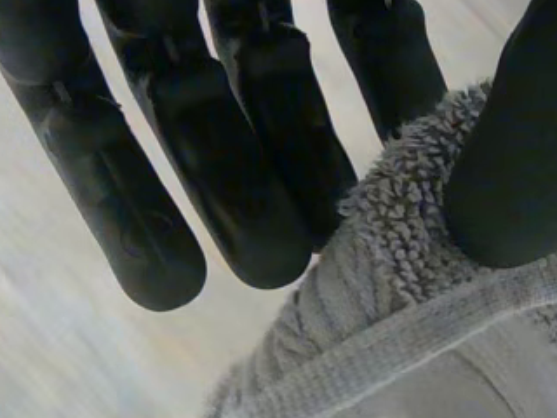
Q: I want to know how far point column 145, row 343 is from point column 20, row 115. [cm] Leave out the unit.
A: 22.9
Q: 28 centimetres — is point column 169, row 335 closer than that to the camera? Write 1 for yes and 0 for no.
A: 0
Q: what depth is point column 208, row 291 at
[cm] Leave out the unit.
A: 58.5
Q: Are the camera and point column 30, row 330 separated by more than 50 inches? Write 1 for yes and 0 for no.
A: 0
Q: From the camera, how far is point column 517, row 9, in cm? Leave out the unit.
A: 59.0
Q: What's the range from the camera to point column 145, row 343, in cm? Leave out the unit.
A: 58.6
